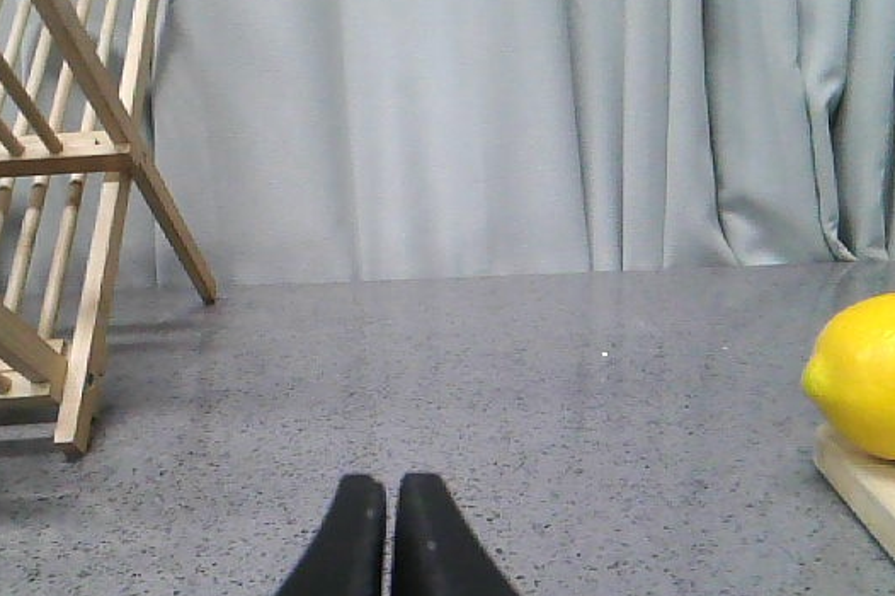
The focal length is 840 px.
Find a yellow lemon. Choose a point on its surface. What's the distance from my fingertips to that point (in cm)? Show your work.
Where the fingertips would meet: at (389, 532), depth ~ 11.6 cm
Yellow lemon: at (870, 375), depth ~ 30.1 cm
Ahead = object depth - fingertip depth = 30.1 - 11.6 = 18.5 cm
Right of the fingertips ~ 17.0 cm
Down from the fingertips ~ -0.4 cm
Distance = sqrt(ahead**2 + right**2 + down**2) = sqrt(18.5**2 + 17.0**2 + (-0.4)**2) = 25.1 cm
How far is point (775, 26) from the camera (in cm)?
62.5
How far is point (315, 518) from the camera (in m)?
0.35
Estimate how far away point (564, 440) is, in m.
0.41
